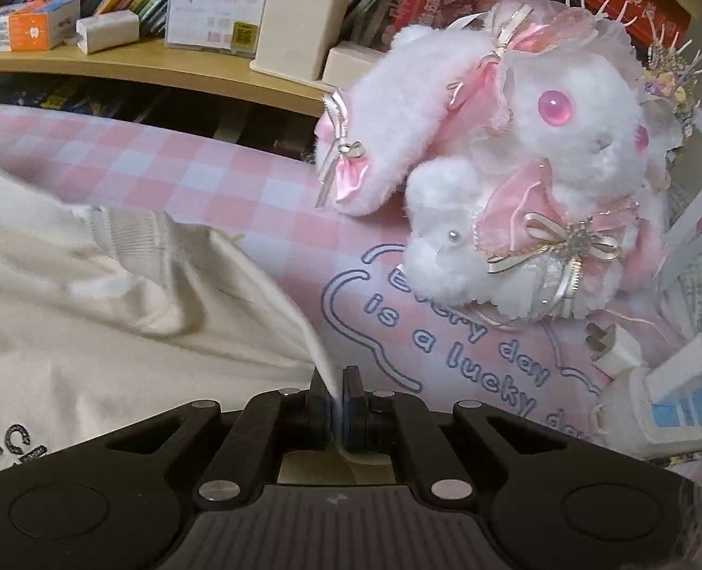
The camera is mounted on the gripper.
Input: So how far is the surface at (54,138) from the surface at (564,88)?
Output: approximately 31.9 centimetres
Input: What's the depth of the surface at (535,386) in this frame?
Output: approximately 19.6 centimetres
Input: What's the depth of the surface at (54,138) in this frame?
Output: approximately 21.1 centimetres
Input: What depth does the camera see the surface at (564,88) at?
Output: approximately 14.6 centimetres
Input: If you stretched a string from the surface at (197,172) straight to the surface at (539,398), how long would it be?
Output: approximately 24.0 centimetres
